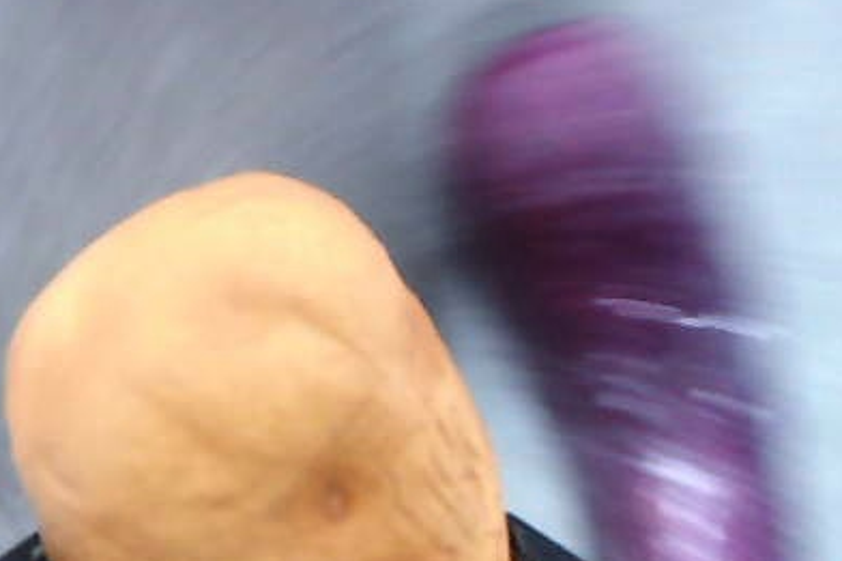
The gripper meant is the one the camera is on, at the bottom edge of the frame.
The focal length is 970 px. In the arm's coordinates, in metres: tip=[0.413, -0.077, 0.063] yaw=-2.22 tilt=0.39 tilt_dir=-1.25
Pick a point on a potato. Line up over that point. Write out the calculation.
Potato: at (269, 523)
Where the gripper would land: (284, 549)
Gap right in the picture ≈ -0.008 m
Gap up in the picture ≈ 0.011 m
Picture right, in the arm's axes = (cos(yaw), sin(yaw)) = (cos(-2.22), sin(-2.22)) = (-0.605, -0.797)
Picture up, in the arm's axes = (-sin(yaw), cos(yaw)) = (0.797, -0.605)
Move = gap right · picture right + gap up · picture up = -0.008 · (-0.605, -0.797) + 0.011 · (0.797, -0.605) = (0.014, 0.000) m
New position = tip + move = (0.413, -0.077) + (0.014, 0.000) = (0.427, -0.077) m
Length of the move = √(0.014² + 0.000²) = 0.014 m
Lined up before the move (within 0.02 m)? 0.014 < 0.02, so yes
